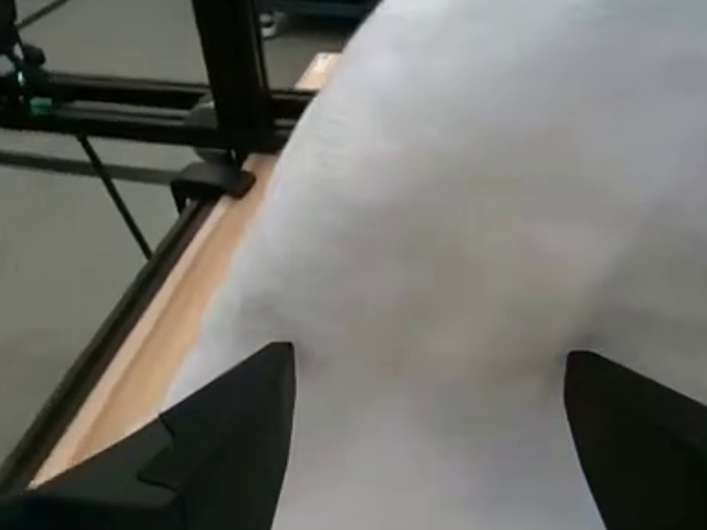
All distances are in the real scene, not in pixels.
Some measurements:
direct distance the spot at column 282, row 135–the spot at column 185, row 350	0.203 meters.
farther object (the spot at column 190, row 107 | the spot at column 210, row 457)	The spot at column 190, row 107.
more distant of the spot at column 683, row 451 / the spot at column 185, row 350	The spot at column 185, row 350.
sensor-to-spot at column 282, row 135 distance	0.467 meters.
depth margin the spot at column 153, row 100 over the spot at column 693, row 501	0.455 meters.
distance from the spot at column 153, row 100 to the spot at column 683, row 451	0.528 meters.
